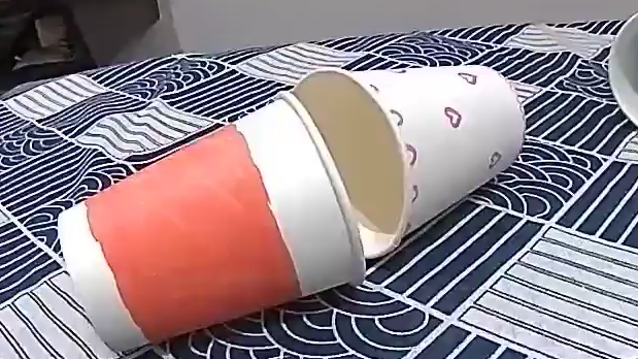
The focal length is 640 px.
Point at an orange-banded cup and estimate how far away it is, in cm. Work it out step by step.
Position in the image: (200, 239)
Opposite edges: (84, 309), (339, 178)
Size in pixels = sqrt((339 - 84)^2 + (309 - 178)^2) = 287 px
True size: about 9.0 cm
Distance from the camera = focal length * true size / size in pixels = 640 * 9.0 / 287 = 20.1 cm
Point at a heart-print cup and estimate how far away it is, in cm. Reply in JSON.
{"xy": [437, 147], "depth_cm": 23.2}
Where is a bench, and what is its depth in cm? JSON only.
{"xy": [550, 301], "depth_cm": 21.7}
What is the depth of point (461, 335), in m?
0.208
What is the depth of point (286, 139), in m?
0.200
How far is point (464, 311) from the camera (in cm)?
21.8
